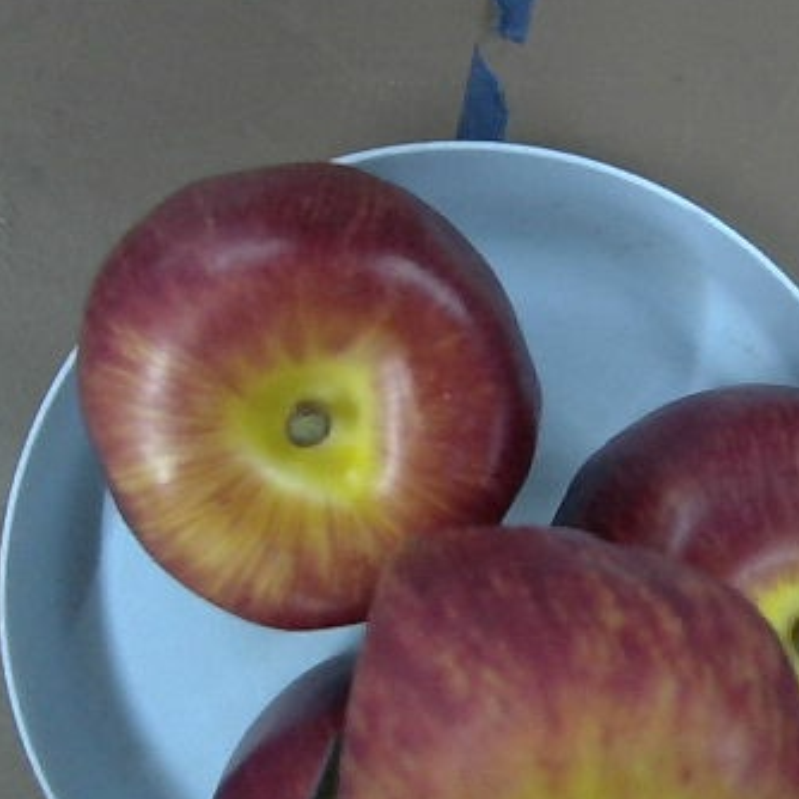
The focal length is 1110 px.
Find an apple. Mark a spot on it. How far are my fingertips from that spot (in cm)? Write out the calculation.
Where the fingertips would meet: at (560, 795), depth ≈ 16.0 cm
Apple: at (309, 388), depth ≈ 16.6 cm
Ahead = object depth - fingertip depth = 16.6 - 16.0 = 0.6 cm
Right of the fingertips ≈ -3.7 cm
Down from the fingertips ≈ -5.9 cm
Total distance = √(ahead² + right² + down²) = √(0.6² + (-3.7)² + (-5.9)²) = 7.0 cm
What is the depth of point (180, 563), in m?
0.170
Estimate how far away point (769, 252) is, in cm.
23.7
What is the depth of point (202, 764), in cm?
23.6
